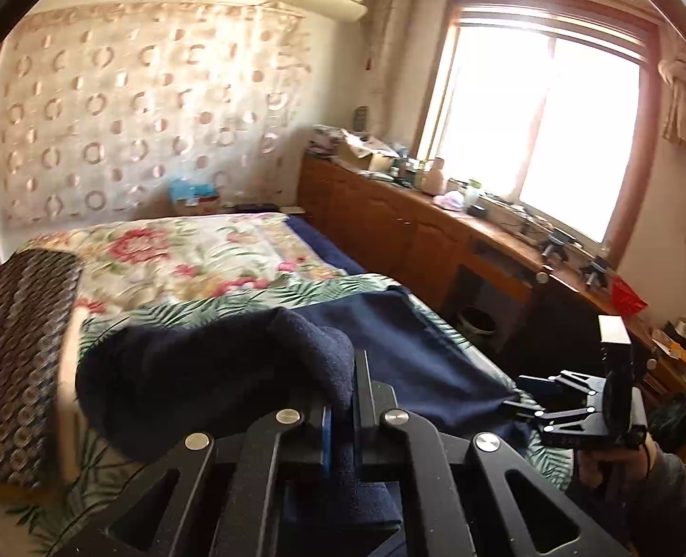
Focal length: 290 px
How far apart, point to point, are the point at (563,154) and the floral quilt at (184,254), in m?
1.90 m
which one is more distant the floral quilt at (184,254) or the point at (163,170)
the point at (163,170)
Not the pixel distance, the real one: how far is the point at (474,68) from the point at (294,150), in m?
1.45 m
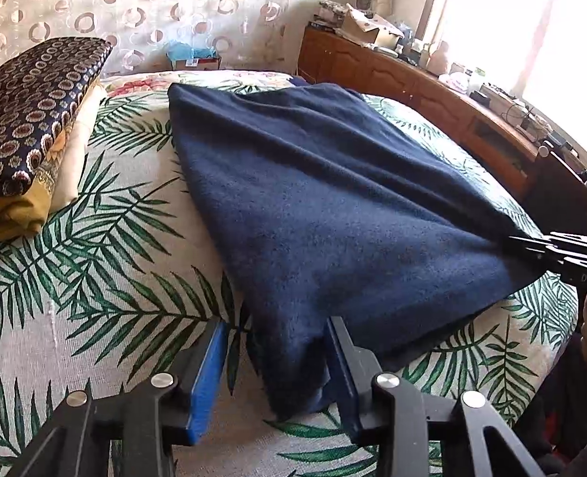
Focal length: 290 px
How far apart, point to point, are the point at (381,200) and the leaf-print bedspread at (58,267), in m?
0.21 m
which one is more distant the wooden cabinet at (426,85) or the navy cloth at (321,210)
the wooden cabinet
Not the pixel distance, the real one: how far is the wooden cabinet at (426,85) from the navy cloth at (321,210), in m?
1.45 m
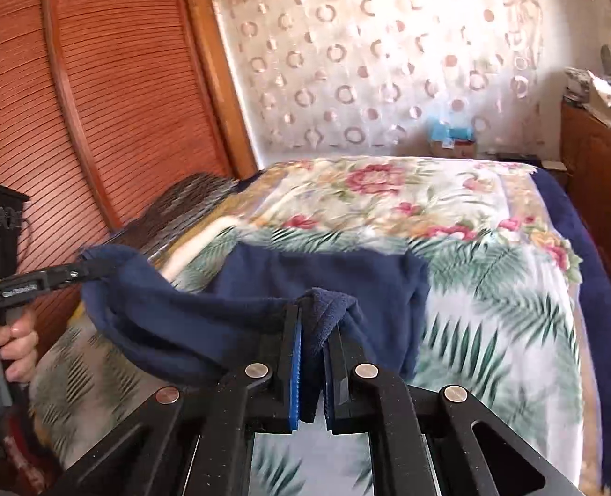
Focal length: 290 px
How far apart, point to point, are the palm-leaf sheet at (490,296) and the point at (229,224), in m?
0.41 m
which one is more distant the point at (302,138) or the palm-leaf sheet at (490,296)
the point at (302,138)
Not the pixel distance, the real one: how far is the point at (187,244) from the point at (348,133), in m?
1.84 m
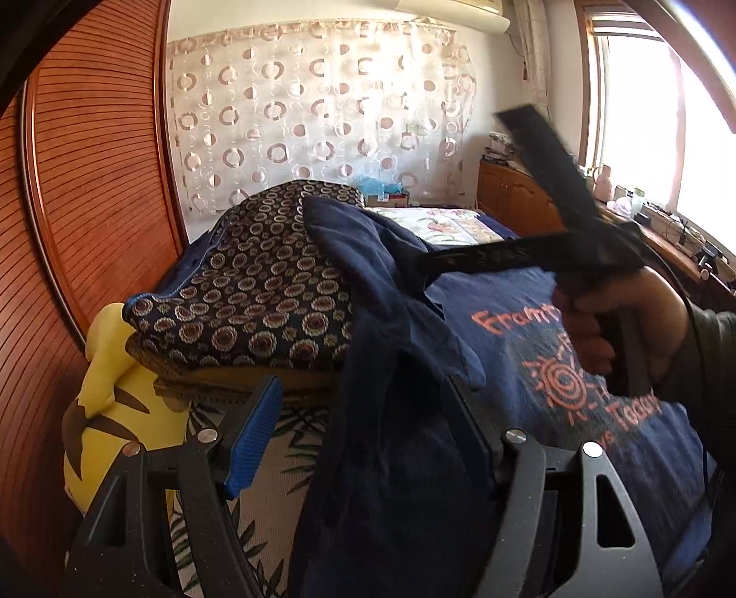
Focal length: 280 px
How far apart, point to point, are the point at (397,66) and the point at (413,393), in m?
2.12 m
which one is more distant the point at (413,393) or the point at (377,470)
the point at (413,393)
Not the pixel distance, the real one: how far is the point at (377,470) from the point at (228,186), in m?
2.09 m
